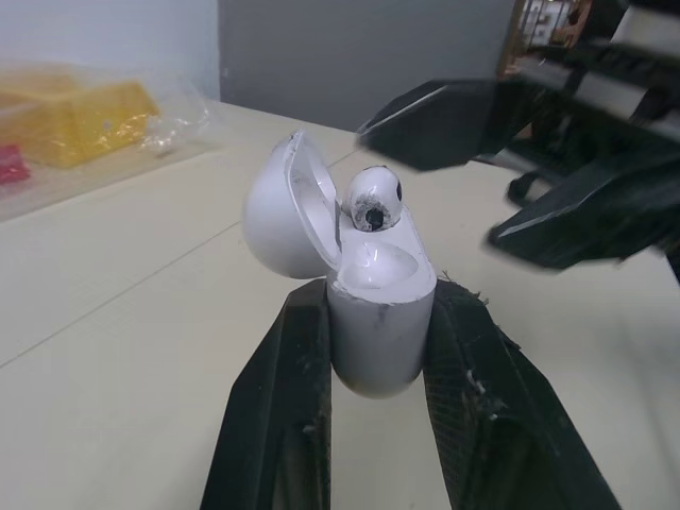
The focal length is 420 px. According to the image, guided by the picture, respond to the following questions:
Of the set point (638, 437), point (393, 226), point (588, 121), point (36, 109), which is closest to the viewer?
point (393, 226)

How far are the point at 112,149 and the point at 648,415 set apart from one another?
55.9cm

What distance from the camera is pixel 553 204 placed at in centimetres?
9.5

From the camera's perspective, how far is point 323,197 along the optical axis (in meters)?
0.09

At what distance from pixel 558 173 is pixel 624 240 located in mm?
38

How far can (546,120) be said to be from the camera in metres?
0.13

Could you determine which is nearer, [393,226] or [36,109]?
[393,226]

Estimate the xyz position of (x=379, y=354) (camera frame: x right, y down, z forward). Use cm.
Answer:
(0.7, 1.8, 7.6)

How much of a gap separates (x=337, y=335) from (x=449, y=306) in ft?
0.07

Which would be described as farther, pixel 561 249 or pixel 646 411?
pixel 646 411

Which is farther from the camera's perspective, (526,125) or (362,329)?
(526,125)

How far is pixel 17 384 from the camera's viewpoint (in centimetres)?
22.1

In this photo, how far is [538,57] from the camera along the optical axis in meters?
0.14

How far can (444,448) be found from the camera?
7.2 cm

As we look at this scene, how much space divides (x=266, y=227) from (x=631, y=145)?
107 mm

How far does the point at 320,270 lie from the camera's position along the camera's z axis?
3.14 inches

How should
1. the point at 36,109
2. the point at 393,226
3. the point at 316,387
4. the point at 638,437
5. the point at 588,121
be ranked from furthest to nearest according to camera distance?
1. the point at 36,109
2. the point at 638,437
3. the point at 588,121
4. the point at 393,226
5. the point at 316,387

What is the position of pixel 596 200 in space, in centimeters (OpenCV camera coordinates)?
(5.8, -1.3, 9.4)

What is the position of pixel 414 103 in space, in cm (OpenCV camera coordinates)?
(2.1, -4.2, 11.5)

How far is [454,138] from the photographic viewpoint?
12.9 centimetres

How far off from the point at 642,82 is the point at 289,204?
11.0cm

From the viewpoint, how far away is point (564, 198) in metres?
0.10
